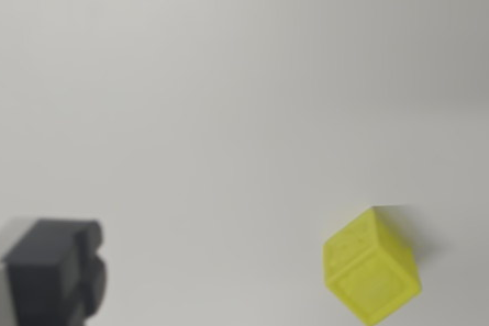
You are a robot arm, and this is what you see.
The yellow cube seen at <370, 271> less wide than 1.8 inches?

no

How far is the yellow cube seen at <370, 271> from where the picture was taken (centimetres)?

42.5 centimetres

